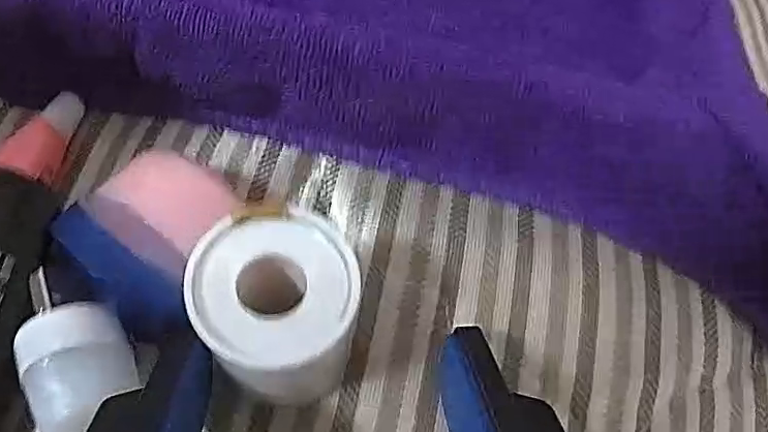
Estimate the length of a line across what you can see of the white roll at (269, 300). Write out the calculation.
True span: about 2.9 cm
Edges: (183, 280), (355, 321)
Span in pixels = sqrt((355 - 183)^2 + (321 - 280)^2) = 177 px
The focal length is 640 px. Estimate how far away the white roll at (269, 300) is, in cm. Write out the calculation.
Distance = focal length * true span / span in pixels = 640 * 2.9 / 177 = 10.5 cm
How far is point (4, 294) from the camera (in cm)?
11.7
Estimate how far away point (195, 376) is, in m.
0.101
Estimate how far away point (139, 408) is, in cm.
8.5
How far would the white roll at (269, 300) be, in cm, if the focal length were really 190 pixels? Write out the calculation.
Distance = focal length * true span / span in pixels = 190 * 2.9 / 177 = 3.1 cm
